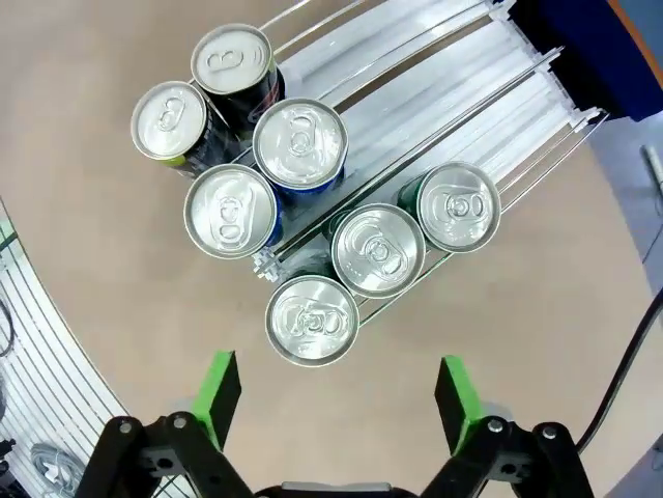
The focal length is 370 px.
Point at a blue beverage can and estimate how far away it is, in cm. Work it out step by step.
Location: (300, 137)
Edges: (259, 167), (344, 125)
Size in the image = sqrt((344 - 259)^2 + (167 - 125)^2) = 95 px
Physical size: about 5.2 cm
Depth = focal length * physical size / size in the image = 370 * 5.2 / 95 = 20.3 cm
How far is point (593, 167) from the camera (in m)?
0.345
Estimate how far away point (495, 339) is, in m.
0.355
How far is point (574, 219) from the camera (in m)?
0.349
